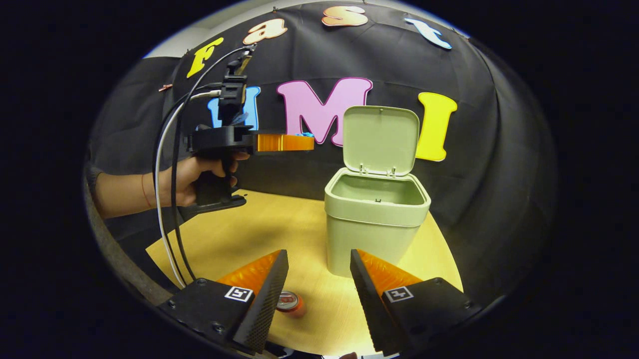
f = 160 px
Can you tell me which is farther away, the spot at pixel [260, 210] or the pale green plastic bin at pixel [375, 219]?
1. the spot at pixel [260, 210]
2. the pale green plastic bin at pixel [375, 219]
1
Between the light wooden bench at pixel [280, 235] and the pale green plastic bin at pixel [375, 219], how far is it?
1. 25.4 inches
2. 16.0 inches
2
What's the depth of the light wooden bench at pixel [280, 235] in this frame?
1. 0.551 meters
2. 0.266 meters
1
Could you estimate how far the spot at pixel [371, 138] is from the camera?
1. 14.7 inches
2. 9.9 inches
1
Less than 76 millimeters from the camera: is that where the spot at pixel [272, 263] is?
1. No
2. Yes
1
